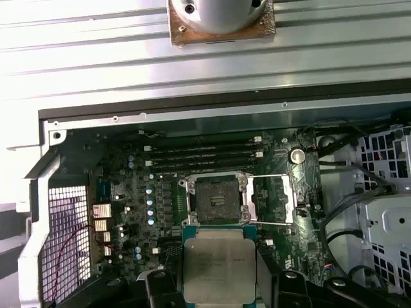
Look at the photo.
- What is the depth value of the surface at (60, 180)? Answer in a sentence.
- Its depth is about 26.0 cm.
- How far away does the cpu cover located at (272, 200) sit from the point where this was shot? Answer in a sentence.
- I'd estimate 34.7 cm.
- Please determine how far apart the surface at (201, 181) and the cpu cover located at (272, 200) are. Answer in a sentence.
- It comes to 9.9 cm.
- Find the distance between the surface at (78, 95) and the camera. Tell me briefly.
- About 38.6 cm.
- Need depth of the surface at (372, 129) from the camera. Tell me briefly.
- 33.7 cm, roughly.
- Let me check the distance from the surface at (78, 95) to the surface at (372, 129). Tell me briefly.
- Straight line: 42.2 cm.
